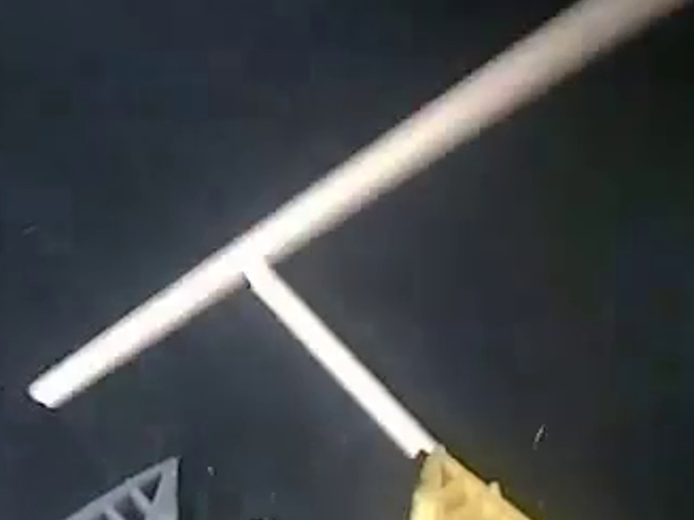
**Question:** Would you say the point at x=172, y=376 lies more than 9.3 centimeters from where the camera is?
A) No B) Yes
**Answer:** B)

**Question:** Estimate the camera's range to the point at x=166, y=96.
A) 42.9 centimeters B) 20.7 centimeters
**Answer:** B)

**Question:** Report the point-to-point distance between the point at x=79, y=406 and the crossing chopsticks at x=332, y=357.
A) 4.0 centimeters B) 5.9 centimeters C) 2.7 centimeters
**Answer:** B)

**Question:** Depth of the crossing chopsticks at x=332, y=357 from the viewer?
A) 21.4 centimeters B) 30.4 centimeters C) 15.1 centimeters
**Answer:** A)

**Question:** How far does the point at x=467, y=100 lie from the point of view of this shot?
A) 44.0 centimeters B) 4.6 centimeters C) 20.7 centimeters D) 9.7 centimeters
**Answer:** C)

